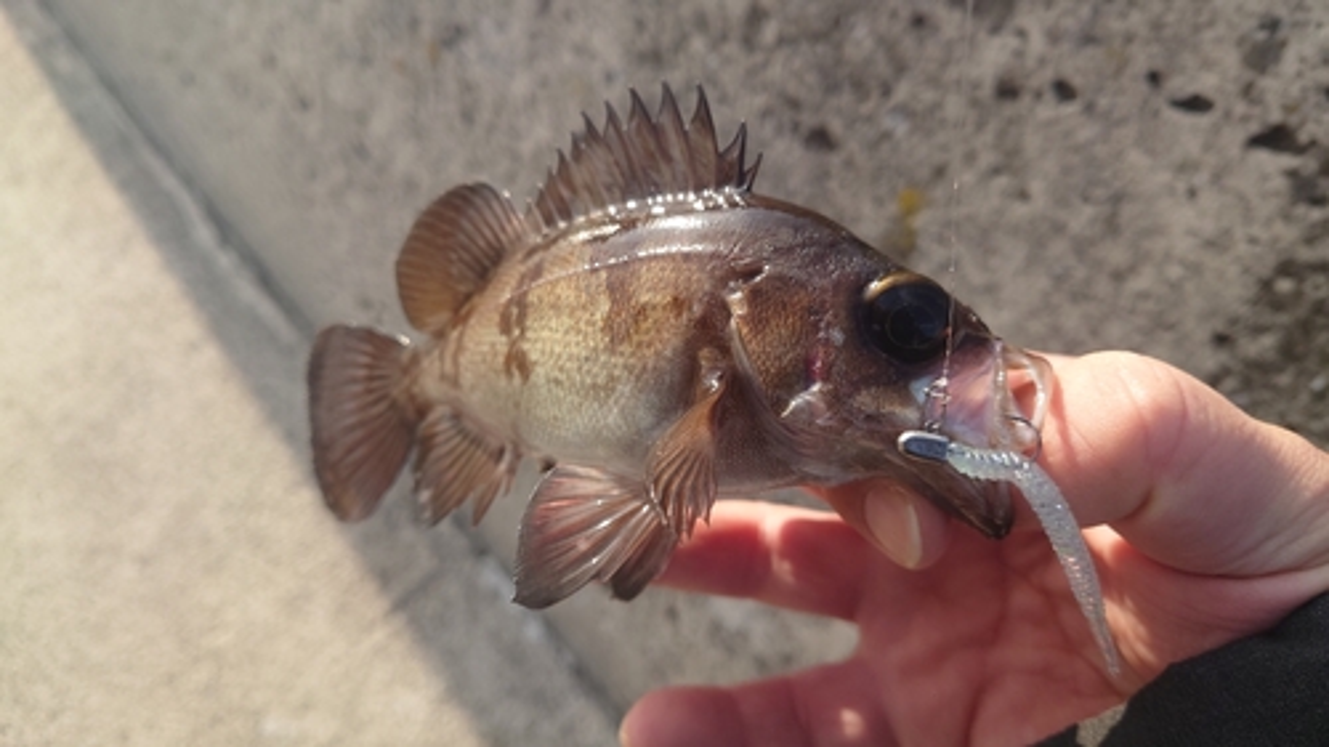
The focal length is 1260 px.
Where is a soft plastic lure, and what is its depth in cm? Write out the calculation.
Location: (1040, 506)
Opposite edges: (926, 431), (1120, 671)
Apparent size = sqrt((1120 - 926)^2 + (671 - 431)^2) = 309 px
Physical size ≈ 5.0 cm
Distance = focal length * physical size / apparent size = 1260 * 5.0 / 309 = 20.4 cm
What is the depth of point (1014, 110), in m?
0.275
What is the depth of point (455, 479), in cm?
29.0
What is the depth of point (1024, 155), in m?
0.277
